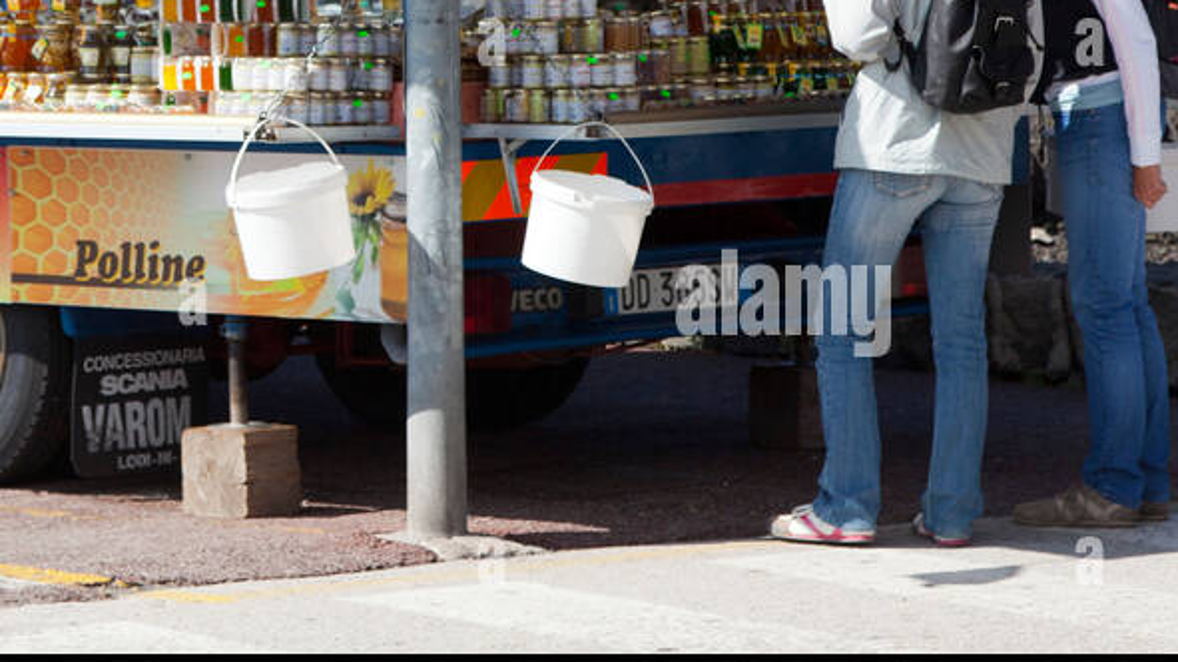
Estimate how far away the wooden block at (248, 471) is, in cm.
920.3
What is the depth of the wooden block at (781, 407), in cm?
1045.3
